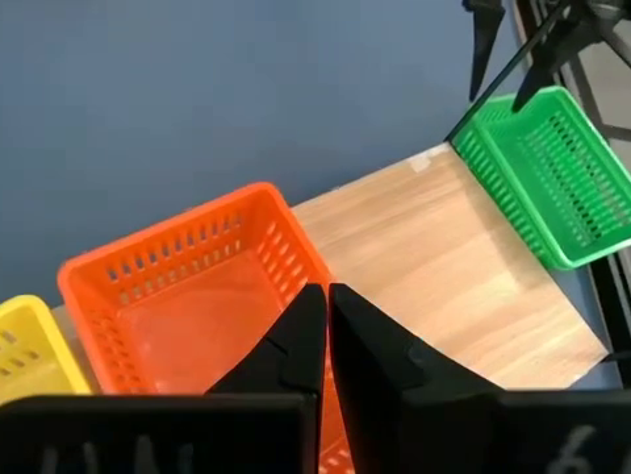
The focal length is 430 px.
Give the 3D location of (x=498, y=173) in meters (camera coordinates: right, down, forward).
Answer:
(0.145, -0.051, 0.347)

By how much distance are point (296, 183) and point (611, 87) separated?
2055mm

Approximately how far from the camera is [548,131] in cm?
41.7

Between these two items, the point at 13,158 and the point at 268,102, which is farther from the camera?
the point at 268,102

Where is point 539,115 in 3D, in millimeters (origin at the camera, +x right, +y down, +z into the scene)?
(212, -115, 413)

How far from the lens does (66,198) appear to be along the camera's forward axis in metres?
0.30

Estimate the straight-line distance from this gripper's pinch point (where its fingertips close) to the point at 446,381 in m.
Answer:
0.05

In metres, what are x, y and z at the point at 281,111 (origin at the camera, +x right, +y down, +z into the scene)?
(-0.031, -0.113, 0.385)

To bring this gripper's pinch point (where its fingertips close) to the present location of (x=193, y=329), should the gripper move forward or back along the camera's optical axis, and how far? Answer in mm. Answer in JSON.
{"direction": "forward", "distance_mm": 150}

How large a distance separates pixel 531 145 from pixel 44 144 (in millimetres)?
436

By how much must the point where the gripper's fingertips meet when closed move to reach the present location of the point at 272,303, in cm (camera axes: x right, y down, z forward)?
(-3.4, 2.5, 17.0)

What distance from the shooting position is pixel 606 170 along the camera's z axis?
0.38m

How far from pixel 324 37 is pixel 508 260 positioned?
0.28m

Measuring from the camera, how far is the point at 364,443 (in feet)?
0.25

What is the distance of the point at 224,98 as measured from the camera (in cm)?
37.7

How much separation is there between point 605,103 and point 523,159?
1.77 metres

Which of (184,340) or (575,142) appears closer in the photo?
(184,340)

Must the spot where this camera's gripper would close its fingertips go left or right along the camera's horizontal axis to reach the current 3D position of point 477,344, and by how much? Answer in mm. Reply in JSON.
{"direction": "right", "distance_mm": 102}

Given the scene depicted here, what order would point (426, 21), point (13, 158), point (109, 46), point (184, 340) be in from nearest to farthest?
point (184, 340) → point (13, 158) → point (109, 46) → point (426, 21)

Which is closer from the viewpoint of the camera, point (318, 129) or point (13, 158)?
point (13, 158)

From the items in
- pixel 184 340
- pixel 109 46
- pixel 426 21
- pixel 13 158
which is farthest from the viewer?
pixel 426 21

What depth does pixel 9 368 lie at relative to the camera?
8.81 inches

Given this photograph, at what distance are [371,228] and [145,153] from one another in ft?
0.61

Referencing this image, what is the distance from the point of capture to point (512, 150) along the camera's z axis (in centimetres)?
42.5

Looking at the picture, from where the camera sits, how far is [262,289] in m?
0.28

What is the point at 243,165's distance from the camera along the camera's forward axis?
352mm
